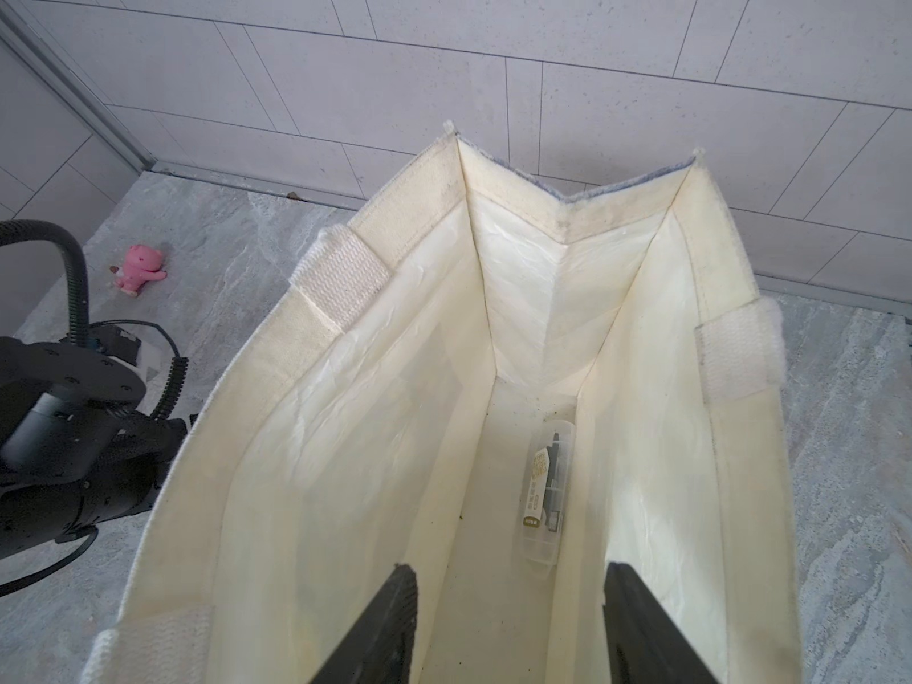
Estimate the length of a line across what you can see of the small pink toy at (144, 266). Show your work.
Physical size: about 6.5 cm
Edges: (132, 295), (153, 249)
Apparent size = sqrt((153 - 132)^2 + (295 - 249)^2) = 51 px
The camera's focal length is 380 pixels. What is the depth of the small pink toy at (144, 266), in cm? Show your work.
Depth = focal length * physical size / apparent size = 380 * 6.5 / 51 = 48.4 cm
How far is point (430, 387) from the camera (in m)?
0.309
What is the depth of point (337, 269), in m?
0.180
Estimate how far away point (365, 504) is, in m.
0.279
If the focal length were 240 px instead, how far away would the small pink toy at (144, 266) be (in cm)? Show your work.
Depth = focal length * physical size / apparent size = 240 * 6.5 / 51 = 30.6 cm
